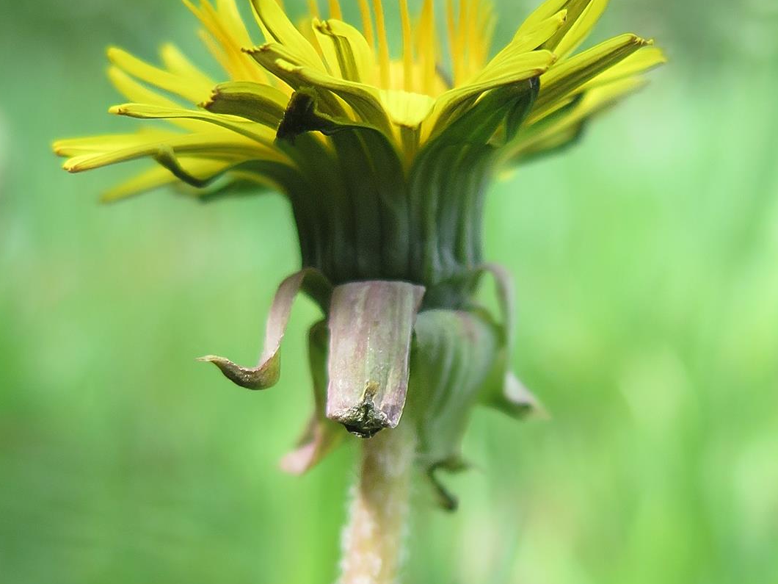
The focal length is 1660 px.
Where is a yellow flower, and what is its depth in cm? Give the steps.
Position in the image: (374, 162)
Opposite edges: (55, 143), (637, 87)
Apparent size = sqrt((637 - 55)^2 + (143 - 87)^2) = 585 px
Real size: about 3.6 cm
Depth = focal length * real size / apparent size = 1660 * 3.6 / 585 = 10.2 cm
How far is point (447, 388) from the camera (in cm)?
10.4
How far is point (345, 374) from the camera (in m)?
0.10
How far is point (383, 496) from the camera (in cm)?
10.4
